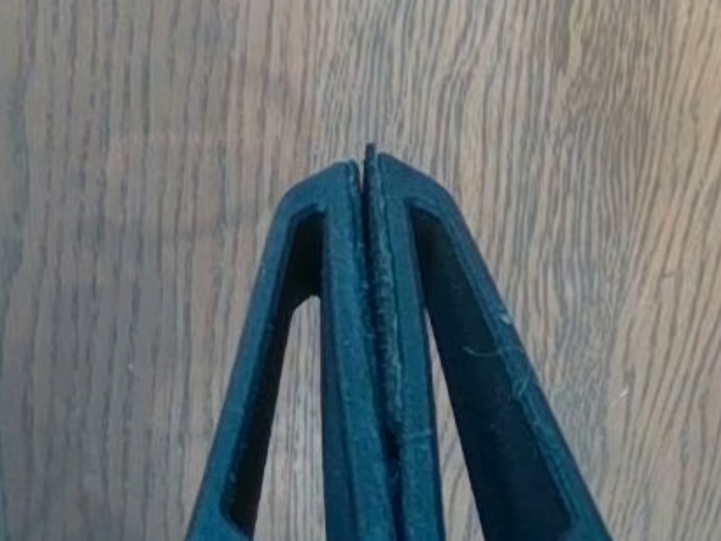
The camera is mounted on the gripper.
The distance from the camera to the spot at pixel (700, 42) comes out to 410 mm.
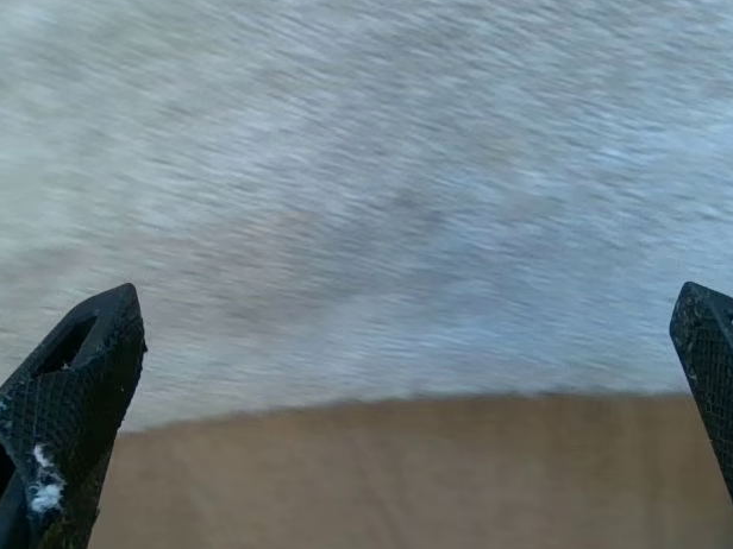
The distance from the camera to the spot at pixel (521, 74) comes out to 330 mm.
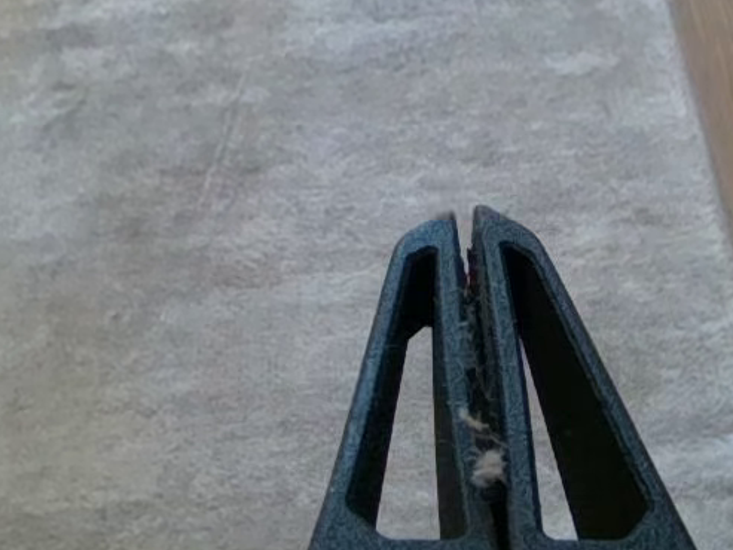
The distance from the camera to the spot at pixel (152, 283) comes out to 866 mm.
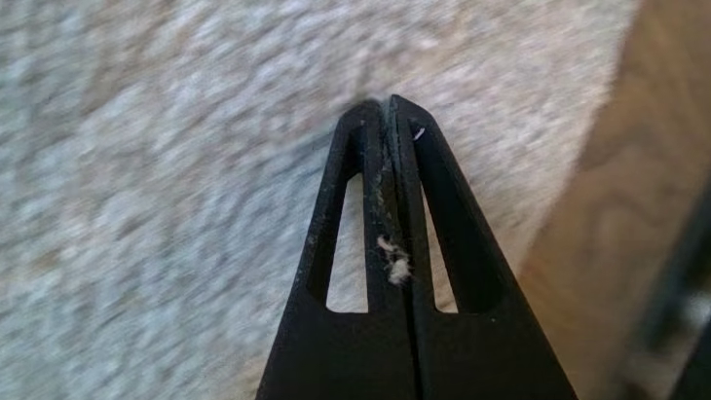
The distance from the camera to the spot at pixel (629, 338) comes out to 460 mm.
